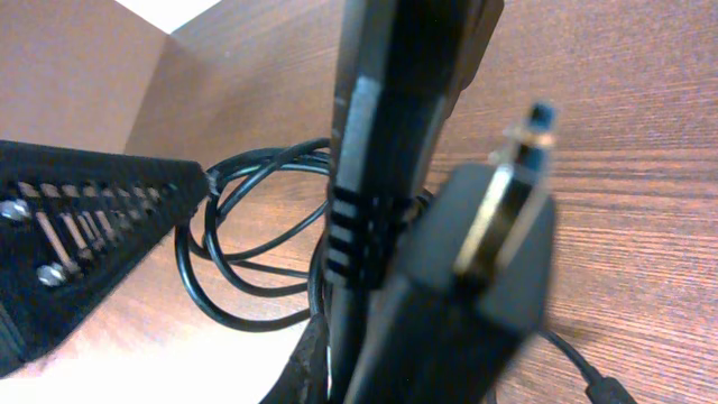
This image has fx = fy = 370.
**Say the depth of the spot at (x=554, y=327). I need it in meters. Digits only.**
0.208

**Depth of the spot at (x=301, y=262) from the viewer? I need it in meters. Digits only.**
0.355

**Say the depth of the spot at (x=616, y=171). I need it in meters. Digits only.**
0.213

